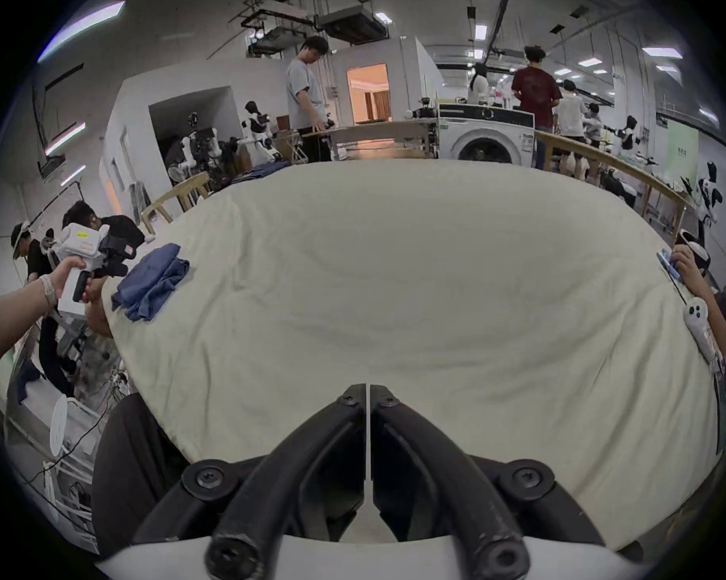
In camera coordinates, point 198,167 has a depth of 2191 mm.
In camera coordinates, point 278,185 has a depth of 761 mm.
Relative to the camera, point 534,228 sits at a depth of 332 mm.
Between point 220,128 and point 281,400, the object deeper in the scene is point 220,128.
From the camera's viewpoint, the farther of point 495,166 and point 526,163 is point 526,163.
